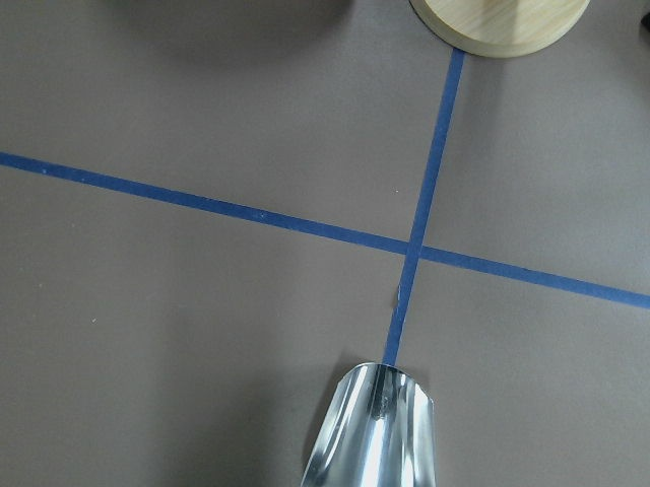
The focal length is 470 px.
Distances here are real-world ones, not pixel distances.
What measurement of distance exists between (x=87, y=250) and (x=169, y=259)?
0.203 ft

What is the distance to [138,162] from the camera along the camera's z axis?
35.7cm

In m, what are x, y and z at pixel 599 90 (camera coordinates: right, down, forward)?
(0.212, -0.117, 0.363)

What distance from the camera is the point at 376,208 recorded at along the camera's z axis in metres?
0.36

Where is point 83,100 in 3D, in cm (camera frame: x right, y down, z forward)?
(-18.5, -10.8, 35.7)

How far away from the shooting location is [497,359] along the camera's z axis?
0.36 m

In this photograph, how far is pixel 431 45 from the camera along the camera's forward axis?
36.2 cm

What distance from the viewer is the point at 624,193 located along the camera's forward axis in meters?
0.36

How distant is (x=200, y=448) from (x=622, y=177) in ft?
1.25

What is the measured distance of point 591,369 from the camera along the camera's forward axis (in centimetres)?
35.7

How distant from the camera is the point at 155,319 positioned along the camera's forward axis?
355 millimetres

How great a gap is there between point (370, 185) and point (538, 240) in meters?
0.14

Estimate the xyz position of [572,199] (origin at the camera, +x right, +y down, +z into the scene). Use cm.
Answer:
(18.9, -3.3, 36.0)

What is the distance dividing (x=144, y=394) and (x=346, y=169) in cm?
22.8

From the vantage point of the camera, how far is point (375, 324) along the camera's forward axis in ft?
1.17

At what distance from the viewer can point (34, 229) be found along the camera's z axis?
0.35 m

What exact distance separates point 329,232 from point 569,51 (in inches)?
9.19

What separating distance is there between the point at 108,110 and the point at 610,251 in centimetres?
39.9
